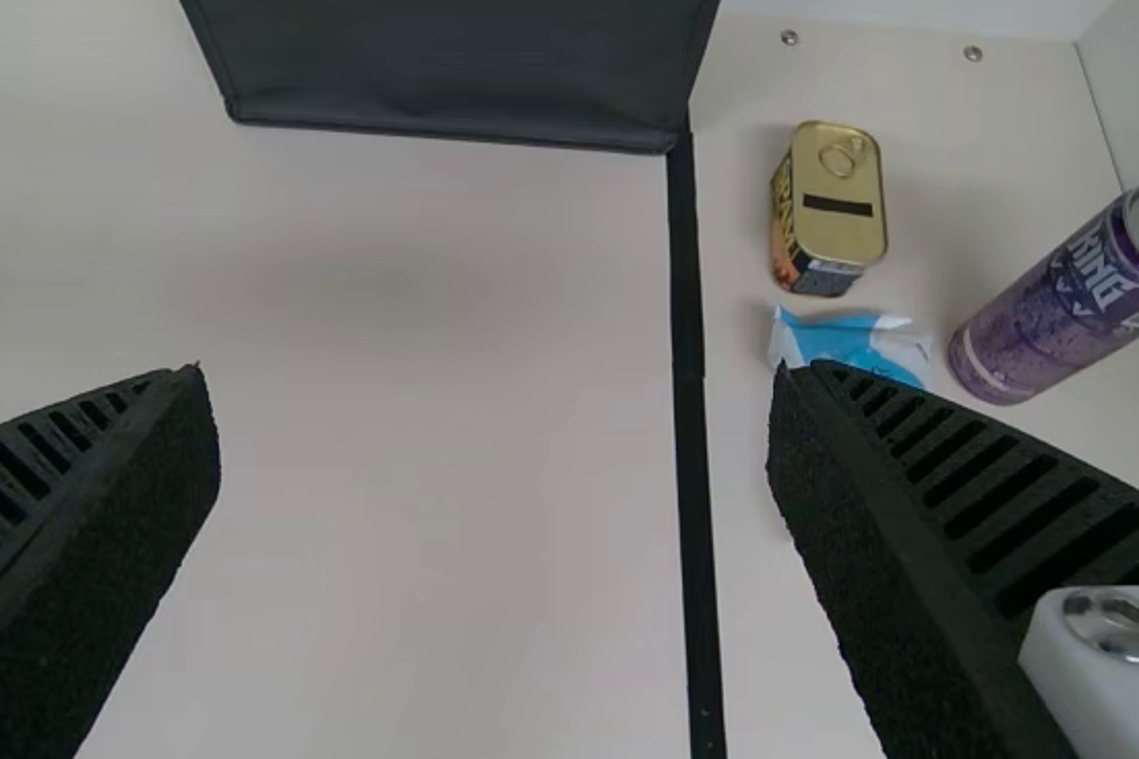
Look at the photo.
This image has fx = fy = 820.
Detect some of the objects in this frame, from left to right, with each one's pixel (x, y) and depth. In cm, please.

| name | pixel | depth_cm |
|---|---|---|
| gold rectangular tin can | [827, 203] | 47.4 |
| blue and white packet | [887, 346] | 43.7 |

